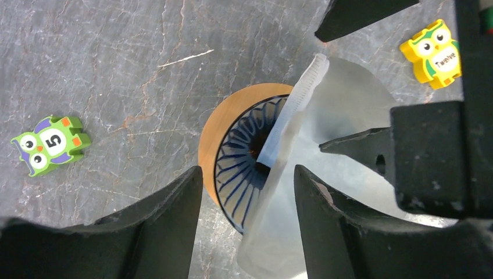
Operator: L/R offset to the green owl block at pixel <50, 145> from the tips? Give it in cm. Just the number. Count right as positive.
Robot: -22.1
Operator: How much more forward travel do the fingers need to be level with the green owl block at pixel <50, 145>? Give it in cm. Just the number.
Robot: 9.3
